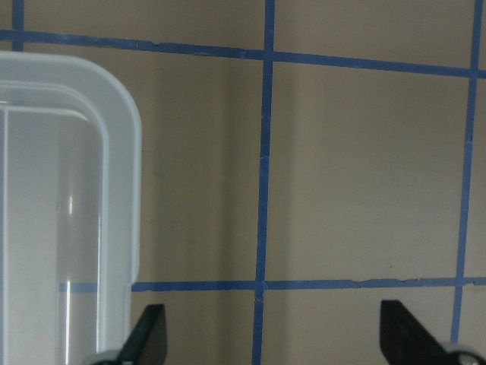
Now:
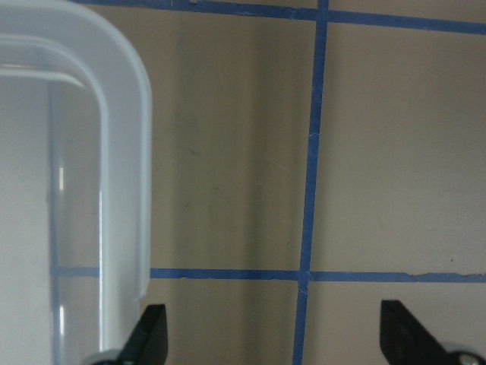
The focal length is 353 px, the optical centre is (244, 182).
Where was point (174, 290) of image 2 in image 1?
[139, 303]
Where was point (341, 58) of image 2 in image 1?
[285, 91]
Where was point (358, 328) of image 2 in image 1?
[311, 333]
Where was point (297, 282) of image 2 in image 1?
[253, 291]
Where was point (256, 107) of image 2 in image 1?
[212, 134]
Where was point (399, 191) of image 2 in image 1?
[341, 206]
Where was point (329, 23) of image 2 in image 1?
[274, 63]
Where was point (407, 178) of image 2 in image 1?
[347, 194]
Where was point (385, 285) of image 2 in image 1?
[333, 291]
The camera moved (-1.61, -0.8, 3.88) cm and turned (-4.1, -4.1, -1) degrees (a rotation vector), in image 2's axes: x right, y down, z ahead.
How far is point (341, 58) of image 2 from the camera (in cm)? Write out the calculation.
Same point in image 1: (285, 91)
Lens distortion: small
Without the rotation = (285, 91) rotated by (4.1, 4.1, 1) degrees = (314, 63)
Disparity in x = 314 − 341 = -27 px
Pixels from centre = 314 − 244 = 70 px
Depth = (focal length × move right − pixels from centre × move ahead) ÷ disparity = (353 × (-1.61) − 70 × 3.88) ÷ (-27) = (-568.33 − 271.6) ÷ (-27) = -839.93 ÷ (-27) = 31.1 cm
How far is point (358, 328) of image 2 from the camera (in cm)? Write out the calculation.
Same point in image 1: (311, 333)
Lens distortion: small
Without the rotation = (311, 333) rotated by (4.1, 4.1, 1) degrees = (333, 307)
Disparity in x = 333 − 358 = -25 px
Pixels from centre = 333 − 244 = 89 px
Depth = (focal length × move right − pixels from centre × move ahead) ÷ disparity = (353 × (-1.61) − 89 × 3.88) ÷ (-25) = (-568.33 − 345.32) ÷ (-25) = -913.65 ÷ (-25) = 36.5 cm
